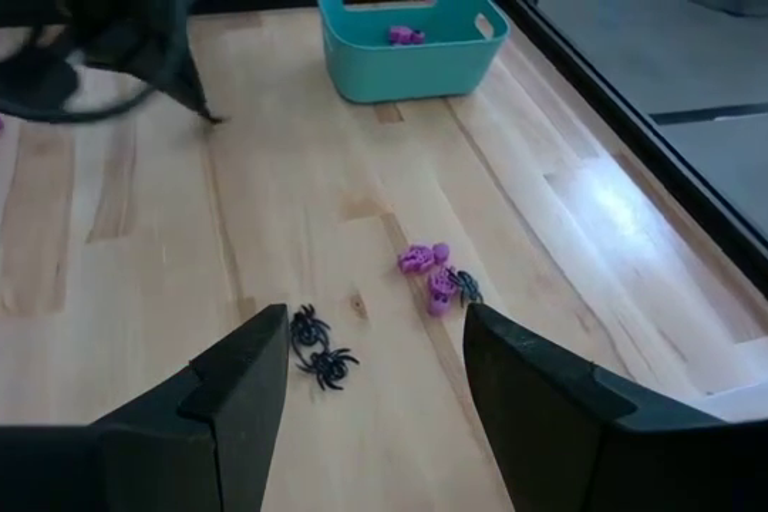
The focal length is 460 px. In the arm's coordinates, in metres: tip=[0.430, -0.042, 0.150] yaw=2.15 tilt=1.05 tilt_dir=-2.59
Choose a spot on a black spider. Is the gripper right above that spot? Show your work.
Black spider: pixel (324, 364)
Spot straight below the gripper: (349, 485)
Error right in the picture ≈ -0.014 m
Error up in the picture ≈ 0.061 m
Picture right, in the arm's axes = (cos(yaw), sin(yaw)) = (cos(2.15), sin(2.15)) = (-0.547, 0.837)
Picture up, in the arm's axes = (-sin(yaw), cos(yaw)) = (-0.837, -0.547)
Move = error right × picture right + error up × picture up = -0.014 × (-0.547, 0.837) + 0.061 × (-0.837, -0.547) = (-0.043, -0.045) m
Target = tip + move = (0.430, -0.042) + (-0.043, -0.045) = (0.387, -0.087) m
Distance to move = √((-0.043)² + (-0.045)²) = 0.062 m
Lined up (within 0.02 m)? 0.062 ≥ 0.02, so no
